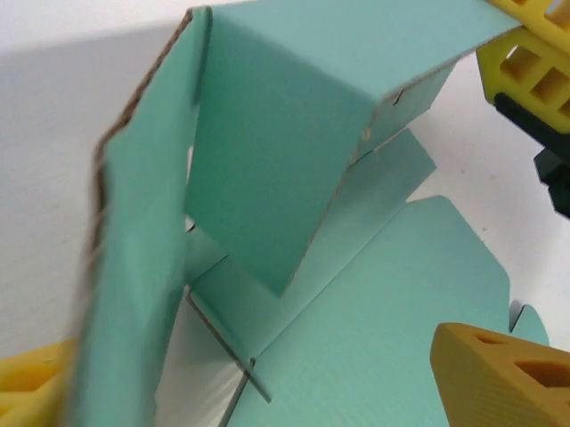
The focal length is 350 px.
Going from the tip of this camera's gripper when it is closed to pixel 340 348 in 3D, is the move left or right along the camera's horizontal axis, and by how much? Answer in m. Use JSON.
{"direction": "right", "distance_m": 0.025}

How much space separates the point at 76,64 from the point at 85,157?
45mm

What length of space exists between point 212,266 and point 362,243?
86 millimetres

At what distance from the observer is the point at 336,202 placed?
0.628 ft

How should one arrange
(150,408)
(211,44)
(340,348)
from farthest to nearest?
(340,348) > (150,408) > (211,44)

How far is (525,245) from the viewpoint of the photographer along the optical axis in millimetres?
271

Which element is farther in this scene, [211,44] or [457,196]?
[457,196]

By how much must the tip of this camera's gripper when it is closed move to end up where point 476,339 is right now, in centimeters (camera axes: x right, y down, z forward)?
(4.2, -0.6, -1.4)

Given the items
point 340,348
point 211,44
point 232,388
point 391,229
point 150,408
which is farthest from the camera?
point 391,229

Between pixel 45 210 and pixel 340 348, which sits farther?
pixel 340 348

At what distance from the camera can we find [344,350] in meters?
0.160

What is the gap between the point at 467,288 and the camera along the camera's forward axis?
21.7cm

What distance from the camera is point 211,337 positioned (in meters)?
0.134

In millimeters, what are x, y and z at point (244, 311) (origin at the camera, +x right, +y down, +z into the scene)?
(-15, 41, 144)

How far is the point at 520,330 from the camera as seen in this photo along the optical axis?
0.223 m

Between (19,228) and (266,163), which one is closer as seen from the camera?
(266,163)

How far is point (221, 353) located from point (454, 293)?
149 mm

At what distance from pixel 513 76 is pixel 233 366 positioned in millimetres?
146

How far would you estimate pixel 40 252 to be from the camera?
117 mm

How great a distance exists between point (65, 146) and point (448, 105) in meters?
0.284

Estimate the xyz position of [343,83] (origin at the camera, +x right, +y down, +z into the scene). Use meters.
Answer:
(0.011, -0.023, 0.061)

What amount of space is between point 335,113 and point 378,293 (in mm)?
139

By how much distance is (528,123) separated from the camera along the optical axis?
0.398ft

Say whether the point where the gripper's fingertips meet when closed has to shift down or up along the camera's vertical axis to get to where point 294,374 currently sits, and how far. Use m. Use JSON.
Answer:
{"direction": "down", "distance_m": 0.032}

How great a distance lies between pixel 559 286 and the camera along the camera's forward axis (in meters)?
0.271

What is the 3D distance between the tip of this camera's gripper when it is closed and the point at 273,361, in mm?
56

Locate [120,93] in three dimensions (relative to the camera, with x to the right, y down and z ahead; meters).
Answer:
(-0.071, -0.053, 0.152)
